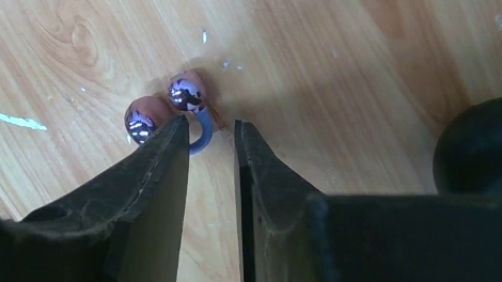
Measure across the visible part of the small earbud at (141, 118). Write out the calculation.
Actual span ≈ 1.6 cm
Edges: (127, 131), (163, 100)
Apparent span = √((163 - 127)² + (131 - 100)²) = 48 px
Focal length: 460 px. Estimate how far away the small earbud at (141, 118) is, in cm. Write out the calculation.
Distance from the camera = focal length · actual span / apparent span = 460 · 1.6 / 48 = 15.3 cm
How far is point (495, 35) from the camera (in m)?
0.113
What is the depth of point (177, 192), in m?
0.135
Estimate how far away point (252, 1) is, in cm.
13.3
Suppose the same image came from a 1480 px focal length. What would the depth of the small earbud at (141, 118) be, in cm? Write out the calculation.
Distance from the camera = focal length · actual span / apparent span = 1480 · 1.6 / 48 = 49.3 cm
